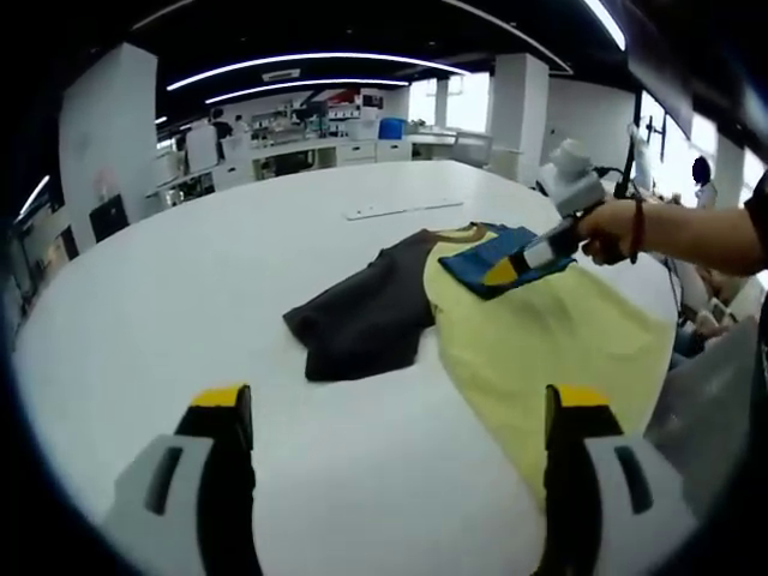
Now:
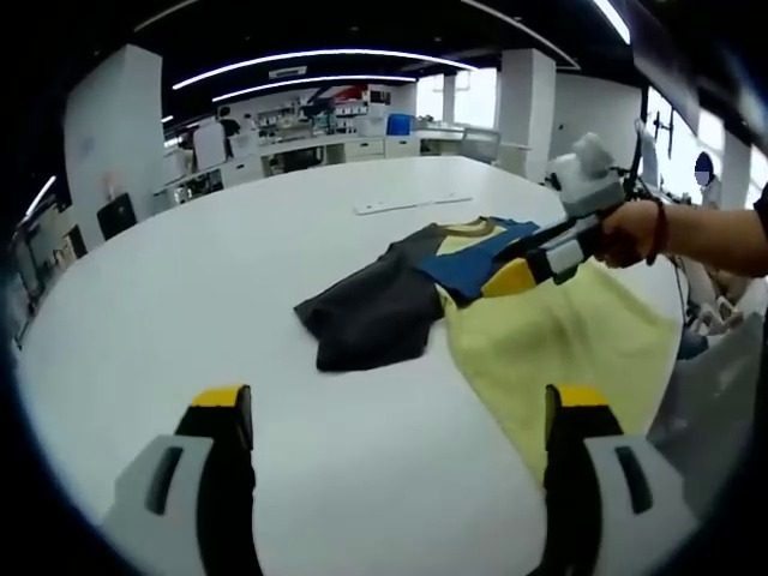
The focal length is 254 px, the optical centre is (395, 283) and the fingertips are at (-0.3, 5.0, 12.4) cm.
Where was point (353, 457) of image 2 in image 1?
[345, 466]
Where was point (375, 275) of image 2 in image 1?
[364, 282]
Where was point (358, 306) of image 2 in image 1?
[348, 314]
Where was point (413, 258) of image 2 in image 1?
[403, 265]
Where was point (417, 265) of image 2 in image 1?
[407, 272]
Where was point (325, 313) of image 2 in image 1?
[314, 322]
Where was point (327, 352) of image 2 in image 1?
[316, 362]
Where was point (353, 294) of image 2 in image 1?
[343, 302]
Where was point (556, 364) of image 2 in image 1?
[548, 368]
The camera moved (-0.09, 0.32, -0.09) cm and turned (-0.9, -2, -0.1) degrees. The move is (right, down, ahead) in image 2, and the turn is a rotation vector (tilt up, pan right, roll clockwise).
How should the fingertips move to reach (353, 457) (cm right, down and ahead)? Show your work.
Match in image 1: (345, 466)
Lens distortion: too large to triangulate
Estimated depth ≈ 15.1 cm
Right of the camera ≈ -3.1 cm
Down from the camera ≈ 12.6 cm
Offset = (right, down, depth) − fingertips = (-3.1, 12.6, 15.1) − (-0.3, 5.0, 12.4) = (-2.8, 7.6, 2.7) cm
Between the fingers? no
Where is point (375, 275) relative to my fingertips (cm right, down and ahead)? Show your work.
Match in image 1: (364, 282)
Lens distortion: small
Without the rotation = (364, 282) rotated by (0.9, 2, 0.1) degrees = (373, 278)
Parallax in y = 278 − 275 = 3 px, too small to triangulate
Estimated depth ≈ 31.2 cm
Right of the camera = (x − centre x) × depth / focal length = (375 − 395) × 31.2 / 254 = -2.5 cm
Down from the camera = (y − centre y) × depth / focal length = (275 − 283) × 31.2 / 254 = -1.0 cm
Offset = (right, down, depth) − fingertips = (-2.5, -1.0, 31.2) − (-0.3, 5.0, 12.4) = (-2.2, -6.0, 18.8) cm
Between the fingers? no
